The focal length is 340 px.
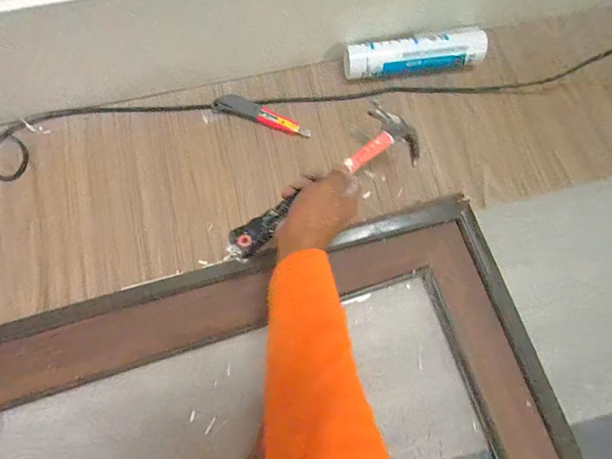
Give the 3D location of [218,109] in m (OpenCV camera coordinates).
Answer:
(-0.139, -0.189, 0.542)

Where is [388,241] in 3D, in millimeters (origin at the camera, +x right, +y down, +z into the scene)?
(127, 19, 532)

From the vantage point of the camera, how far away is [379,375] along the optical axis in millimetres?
467

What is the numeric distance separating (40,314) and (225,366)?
0.272 meters

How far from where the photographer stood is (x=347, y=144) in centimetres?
53.6

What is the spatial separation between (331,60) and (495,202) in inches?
13.50

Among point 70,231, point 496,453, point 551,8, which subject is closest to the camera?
point 496,453

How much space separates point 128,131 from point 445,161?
1.650ft

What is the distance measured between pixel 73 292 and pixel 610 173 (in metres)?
0.837

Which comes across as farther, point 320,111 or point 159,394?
point 320,111

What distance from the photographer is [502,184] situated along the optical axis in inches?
20.89

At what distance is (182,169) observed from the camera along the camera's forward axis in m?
0.527

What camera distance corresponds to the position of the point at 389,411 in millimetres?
456

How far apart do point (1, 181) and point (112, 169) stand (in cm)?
16.7

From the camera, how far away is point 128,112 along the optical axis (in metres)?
0.551

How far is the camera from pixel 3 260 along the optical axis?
0.499 m

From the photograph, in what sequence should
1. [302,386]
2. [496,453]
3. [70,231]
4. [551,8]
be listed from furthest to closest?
[551,8] → [70,231] → [496,453] → [302,386]

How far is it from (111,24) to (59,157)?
21.8 centimetres

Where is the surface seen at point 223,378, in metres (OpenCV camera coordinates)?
(-0.110, 0.199, 0.459)

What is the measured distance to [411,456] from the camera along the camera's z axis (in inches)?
17.40

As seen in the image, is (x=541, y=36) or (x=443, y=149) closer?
(x=443, y=149)

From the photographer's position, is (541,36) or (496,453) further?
(541,36)

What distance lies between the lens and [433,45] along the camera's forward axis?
20.83 inches
